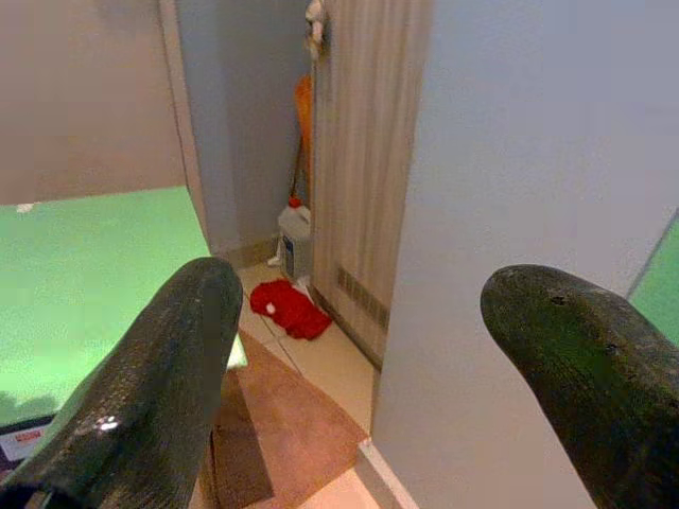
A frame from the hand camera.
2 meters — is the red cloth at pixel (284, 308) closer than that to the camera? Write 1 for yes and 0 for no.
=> 1
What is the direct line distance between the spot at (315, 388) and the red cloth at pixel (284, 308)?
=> Somewhere around 0.27 meters.
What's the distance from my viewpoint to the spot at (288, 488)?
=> 0.83 meters from the camera.
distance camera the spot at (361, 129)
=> It's roughly 0.86 meters from the lens.
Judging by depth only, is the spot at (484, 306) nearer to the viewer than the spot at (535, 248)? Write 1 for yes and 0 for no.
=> 1
